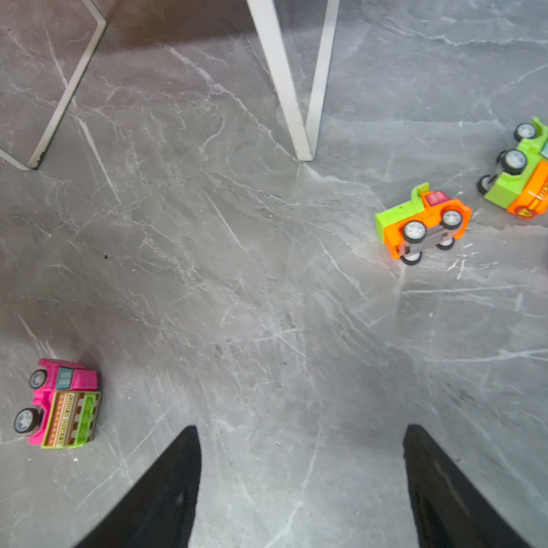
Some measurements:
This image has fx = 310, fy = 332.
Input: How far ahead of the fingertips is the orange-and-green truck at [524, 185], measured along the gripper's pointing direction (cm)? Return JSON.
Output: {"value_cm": 11.6}
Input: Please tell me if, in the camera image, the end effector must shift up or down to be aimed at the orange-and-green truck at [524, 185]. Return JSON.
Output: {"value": "up"}
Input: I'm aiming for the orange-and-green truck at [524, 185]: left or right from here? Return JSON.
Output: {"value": "right"}
